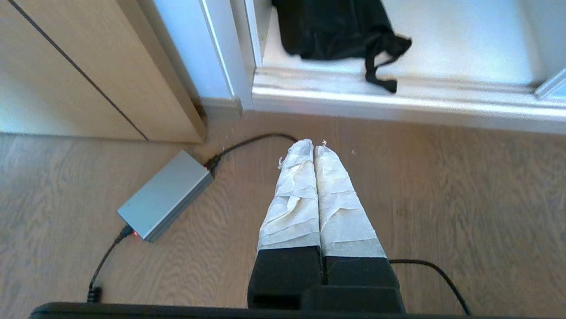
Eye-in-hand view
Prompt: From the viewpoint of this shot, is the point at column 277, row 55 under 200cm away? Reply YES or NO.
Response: YES

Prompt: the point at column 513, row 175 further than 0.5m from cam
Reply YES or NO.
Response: YES

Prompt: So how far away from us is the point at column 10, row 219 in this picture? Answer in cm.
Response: Close to 75.2cm.

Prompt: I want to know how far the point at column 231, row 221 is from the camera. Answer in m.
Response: That's 0.726m.

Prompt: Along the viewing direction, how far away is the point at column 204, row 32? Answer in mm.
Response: That's 578mm.

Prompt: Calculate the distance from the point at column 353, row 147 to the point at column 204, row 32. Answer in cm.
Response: About 47.5cm apart.

